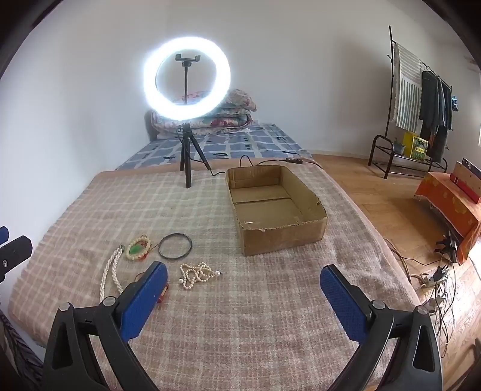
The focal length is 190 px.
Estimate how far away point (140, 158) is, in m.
0.908
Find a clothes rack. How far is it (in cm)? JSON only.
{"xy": [384, 149], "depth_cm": 141.0}
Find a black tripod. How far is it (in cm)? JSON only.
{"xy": [188, 136], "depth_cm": 53.9}
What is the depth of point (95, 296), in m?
0.233
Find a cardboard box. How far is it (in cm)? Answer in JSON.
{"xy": [278, 212], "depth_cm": 42.6}
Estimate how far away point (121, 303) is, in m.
0.060
